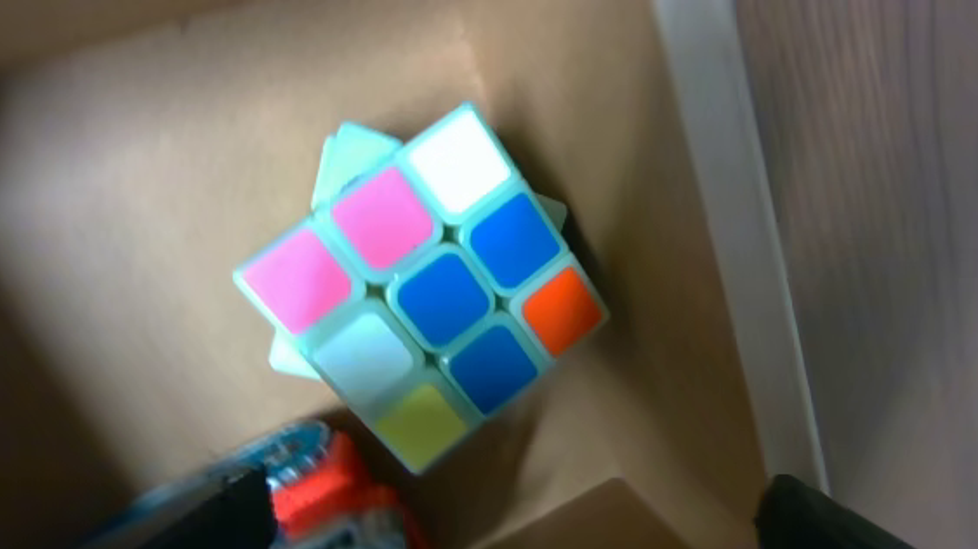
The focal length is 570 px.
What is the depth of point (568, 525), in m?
0.192
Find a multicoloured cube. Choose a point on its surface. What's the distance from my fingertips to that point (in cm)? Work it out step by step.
Where the fingertips would meet: pixel (507, 517), depth ≈ 9.5 cm
Multicoloured cube: pixel (422, 289), depth ≈ 11.4 cm
Ahead = object depth − fingertip depth = 11.4 − 9.5 = 1.9 cm
Right of the fingertips ≈ -1.7 cm
Down from the fingertips ≈ -3.9 cm
Straight-line distance = √(ahead² + right² + down²) = √(1.9² + (-1.7)² + (-3.9)²) = 4.7 cm
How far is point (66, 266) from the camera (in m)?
0.141
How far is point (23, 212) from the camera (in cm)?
13.6
